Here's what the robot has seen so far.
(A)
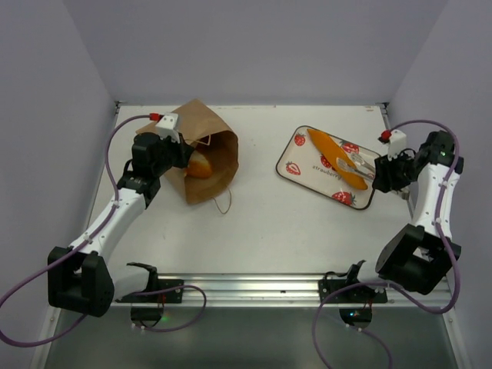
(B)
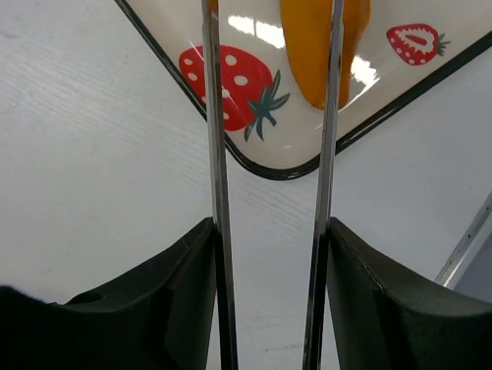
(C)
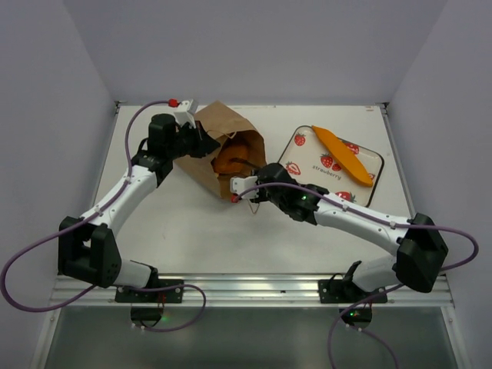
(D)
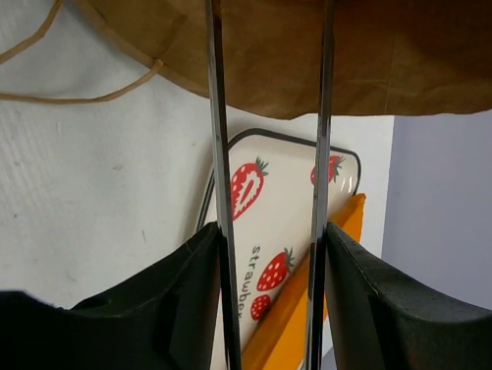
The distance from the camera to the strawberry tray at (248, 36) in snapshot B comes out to 284 mm.
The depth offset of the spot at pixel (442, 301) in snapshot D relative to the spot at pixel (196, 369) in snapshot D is -24 mm.
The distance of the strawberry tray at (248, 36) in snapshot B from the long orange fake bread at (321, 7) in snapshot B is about 70 mm.
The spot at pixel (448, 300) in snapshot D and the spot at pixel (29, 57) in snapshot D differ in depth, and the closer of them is the spot at pixel (448, 300) in snapshot D.
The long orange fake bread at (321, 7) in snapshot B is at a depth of 230 mm.
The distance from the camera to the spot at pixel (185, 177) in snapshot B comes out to 320 mm.
